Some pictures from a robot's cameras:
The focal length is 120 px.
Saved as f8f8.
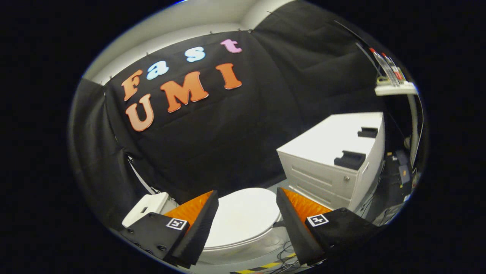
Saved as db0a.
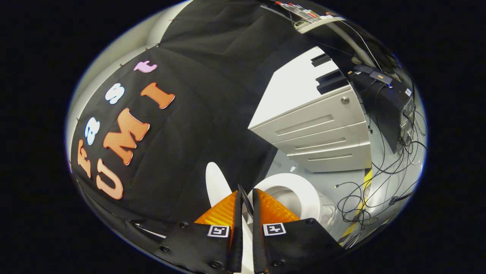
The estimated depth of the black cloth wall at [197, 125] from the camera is 91.3 cm.
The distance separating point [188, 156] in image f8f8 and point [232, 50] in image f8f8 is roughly 132.2 cm.
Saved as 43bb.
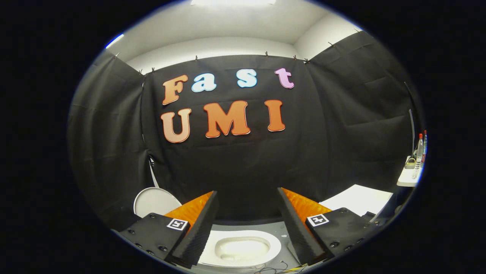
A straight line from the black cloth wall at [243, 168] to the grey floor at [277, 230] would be 87.0 cm long.
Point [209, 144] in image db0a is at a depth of 95.6 cm.
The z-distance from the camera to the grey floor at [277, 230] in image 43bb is 94.1 cm.
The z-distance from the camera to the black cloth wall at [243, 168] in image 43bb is 106.7 cm.
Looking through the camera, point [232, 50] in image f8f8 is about 96.1 cm away.
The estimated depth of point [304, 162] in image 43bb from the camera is 109.4 cm.
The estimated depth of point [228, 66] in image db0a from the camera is 88.3 cm.
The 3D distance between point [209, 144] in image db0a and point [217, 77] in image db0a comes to 71.7 cm.
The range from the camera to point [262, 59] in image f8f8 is 102.5 cm.
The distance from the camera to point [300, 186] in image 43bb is 109.8 cm.
